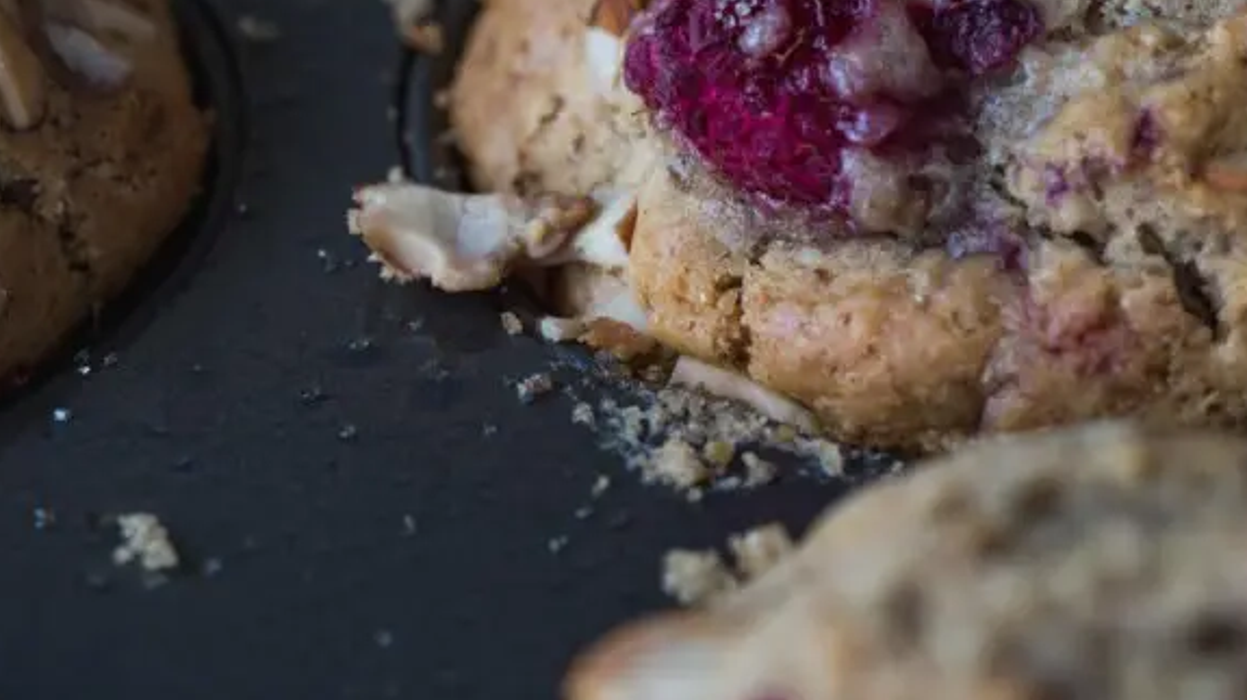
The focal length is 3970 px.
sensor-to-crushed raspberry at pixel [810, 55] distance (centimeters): 26
